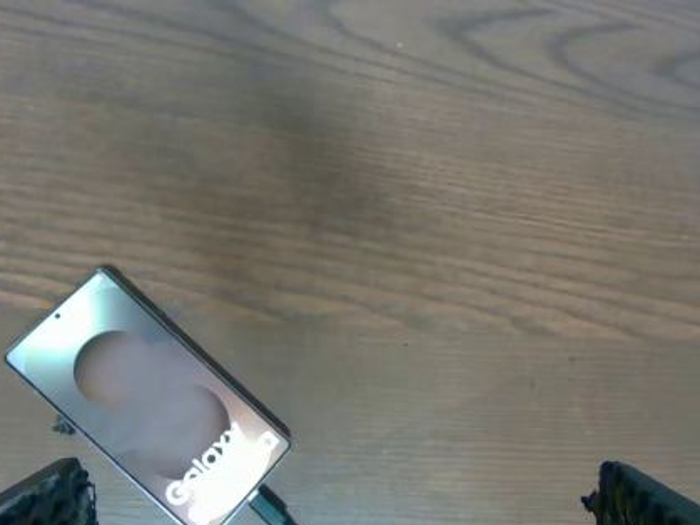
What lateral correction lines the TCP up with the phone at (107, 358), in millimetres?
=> left: 152 millimetres
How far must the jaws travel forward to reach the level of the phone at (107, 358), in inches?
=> 8.2 inches
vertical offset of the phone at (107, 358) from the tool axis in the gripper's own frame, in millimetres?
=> down: 104 millimetres
